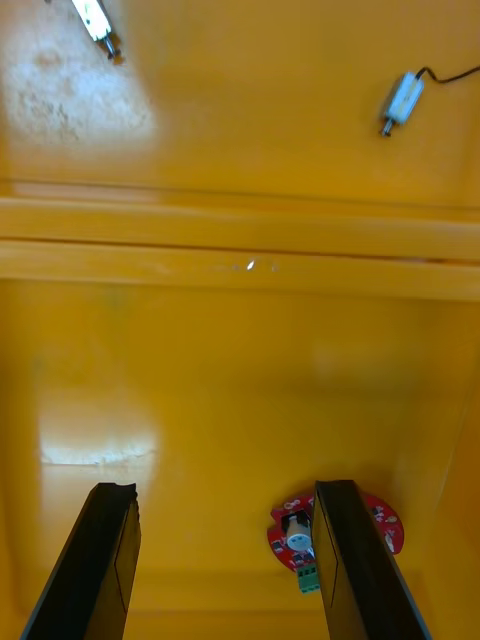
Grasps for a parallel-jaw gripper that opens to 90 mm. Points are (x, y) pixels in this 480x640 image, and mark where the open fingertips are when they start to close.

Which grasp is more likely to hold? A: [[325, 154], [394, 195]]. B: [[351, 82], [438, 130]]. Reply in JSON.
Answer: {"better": "B", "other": "misses"}

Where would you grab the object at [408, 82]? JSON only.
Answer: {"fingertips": [[367, 91], [423, 123]]}

